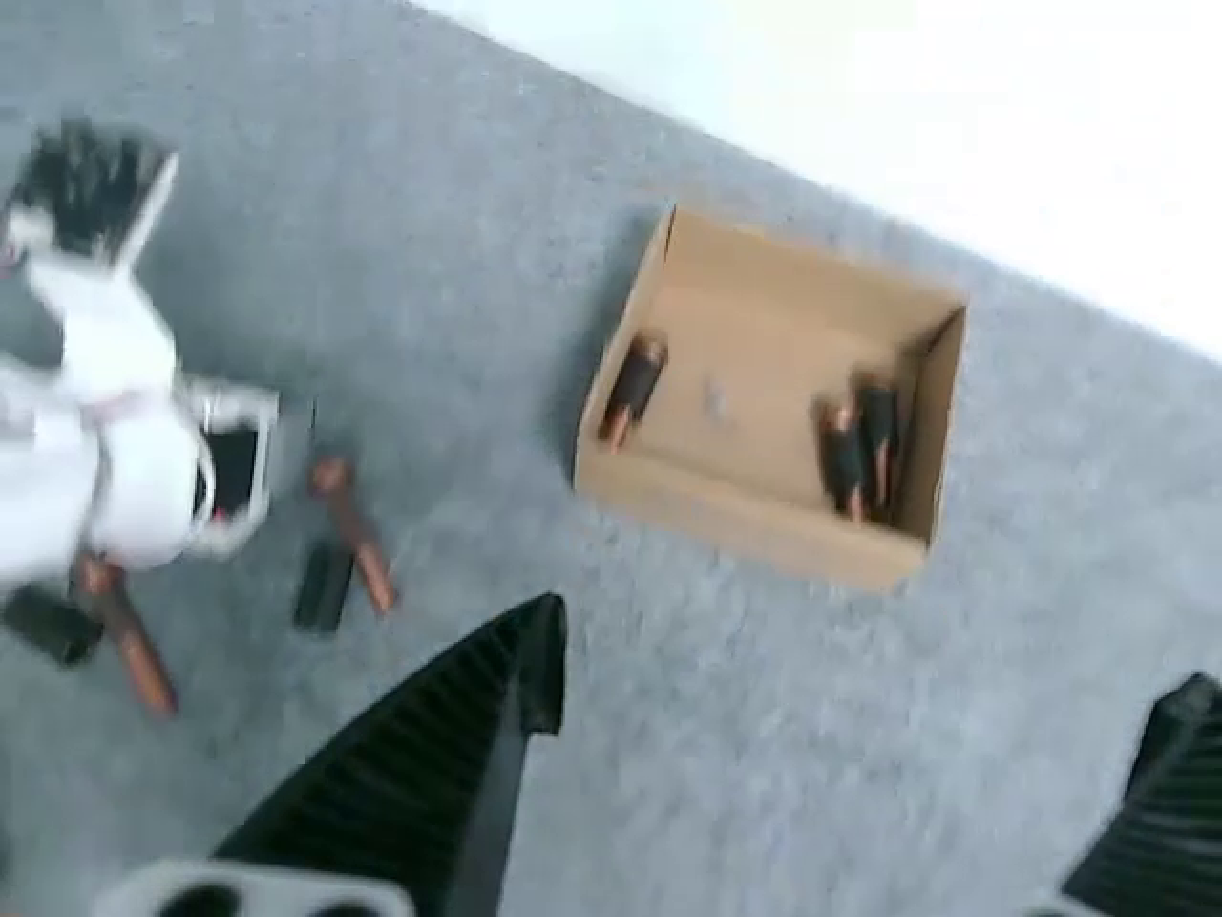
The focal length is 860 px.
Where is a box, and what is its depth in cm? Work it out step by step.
Location: (770, 323)
Endpoints: (733, 551), (832, 254)
Apparent size = √((832 - 733)² + (551 - 254)²) = 313 px
Real size ≈ 15.6 cm
Depth = focal length × real size / apparent size = 860 × 15.6 / 313 = 42.9 cm
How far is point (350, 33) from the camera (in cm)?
52.8
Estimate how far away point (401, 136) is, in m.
0.49
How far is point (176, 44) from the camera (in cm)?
50.7
